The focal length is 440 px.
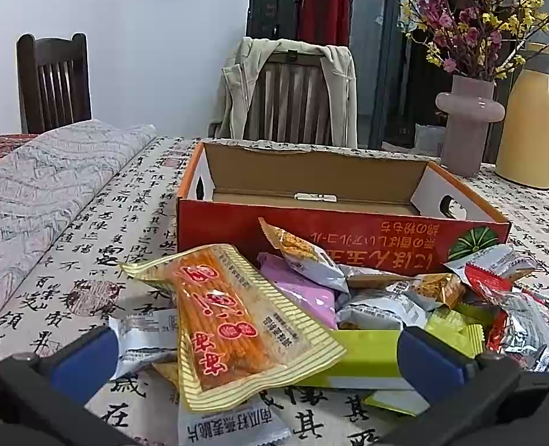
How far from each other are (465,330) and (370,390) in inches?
3.03

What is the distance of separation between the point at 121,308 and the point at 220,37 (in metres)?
1.959

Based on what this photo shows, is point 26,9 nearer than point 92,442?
No

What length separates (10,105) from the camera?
35.05 inches

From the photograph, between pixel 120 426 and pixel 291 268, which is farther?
pixel 291 268

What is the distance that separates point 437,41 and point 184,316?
2.441 ft

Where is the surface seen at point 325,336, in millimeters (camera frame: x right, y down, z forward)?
(30, 67, 251)

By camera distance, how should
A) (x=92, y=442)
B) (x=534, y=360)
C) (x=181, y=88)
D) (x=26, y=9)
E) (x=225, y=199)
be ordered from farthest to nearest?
(x=181, y=88)
(x=26, y=9)
(x=225, y=199)
(x=534, y=360)
(x=92, y=442)

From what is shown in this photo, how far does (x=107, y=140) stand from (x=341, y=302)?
1.846ft

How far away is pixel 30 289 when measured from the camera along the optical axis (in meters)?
0.335

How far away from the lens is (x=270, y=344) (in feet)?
0.832

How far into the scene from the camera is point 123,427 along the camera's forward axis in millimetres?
224

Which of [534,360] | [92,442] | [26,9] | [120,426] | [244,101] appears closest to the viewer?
[92,442]

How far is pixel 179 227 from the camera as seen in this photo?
37.5 cm

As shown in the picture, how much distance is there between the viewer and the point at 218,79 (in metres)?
2.095

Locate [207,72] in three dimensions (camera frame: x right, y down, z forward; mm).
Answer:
(-327, -741, 2058)

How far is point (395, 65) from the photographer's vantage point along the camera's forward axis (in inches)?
88.68

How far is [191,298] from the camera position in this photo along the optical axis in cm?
27.6

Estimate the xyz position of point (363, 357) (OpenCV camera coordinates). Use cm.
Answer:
(5.5, 8.2, 25.5)

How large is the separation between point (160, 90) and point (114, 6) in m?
0.501

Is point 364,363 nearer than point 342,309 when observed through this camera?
Yes

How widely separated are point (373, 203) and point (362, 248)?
0.788 ft

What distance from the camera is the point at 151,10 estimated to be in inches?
71.97
